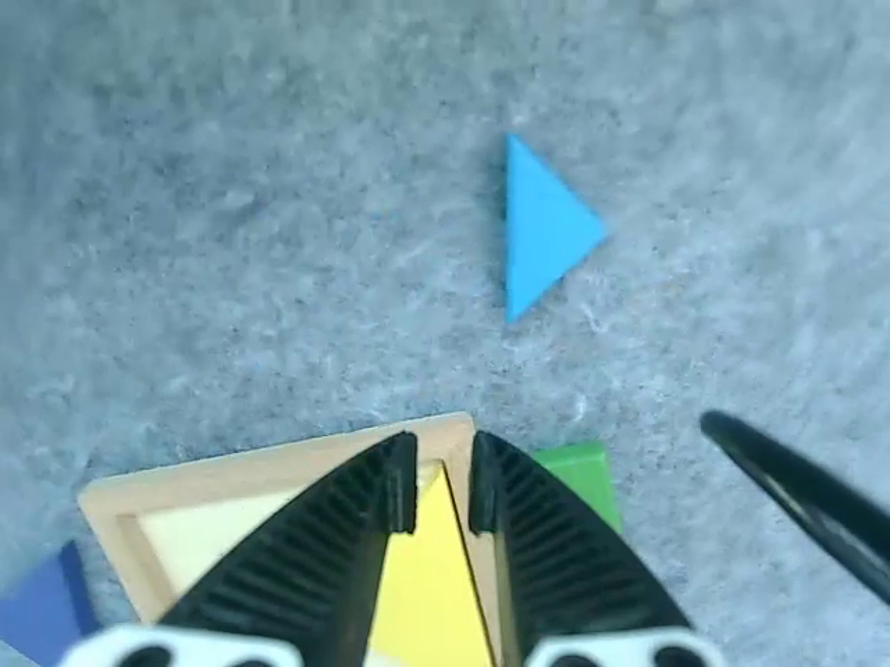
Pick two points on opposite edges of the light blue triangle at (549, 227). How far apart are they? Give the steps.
Physical size ≈ 2.3 cm
Opposite edges: (506, 227), (604, 227)
Size in the image = 604 - 506 = 98 px
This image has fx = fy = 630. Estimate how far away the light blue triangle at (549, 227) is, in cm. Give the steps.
Distance = focal length · physical size / size in the image = 630 · 2.3 / 98 = 14.8 cm
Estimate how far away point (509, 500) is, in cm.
10.7
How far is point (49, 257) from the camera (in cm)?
17.0
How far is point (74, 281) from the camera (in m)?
0.172
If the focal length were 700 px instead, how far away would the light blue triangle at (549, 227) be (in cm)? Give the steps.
Distance = focal length · physical size / size in the image = 700 · 2.3 / 98 = 16.4 cm
